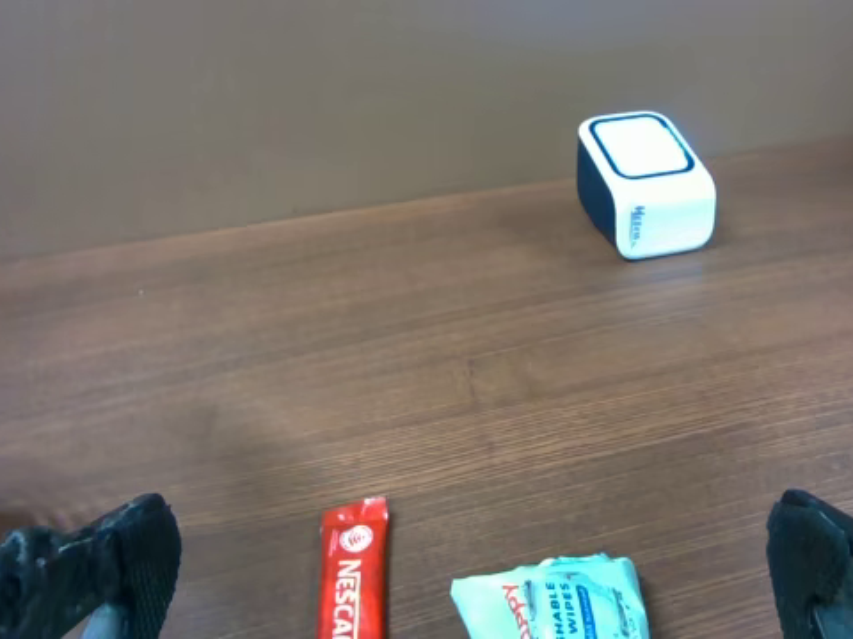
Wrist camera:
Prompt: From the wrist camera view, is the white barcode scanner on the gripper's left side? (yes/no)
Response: No

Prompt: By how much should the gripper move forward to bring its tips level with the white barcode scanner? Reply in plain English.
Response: Looks like 0.387 m.

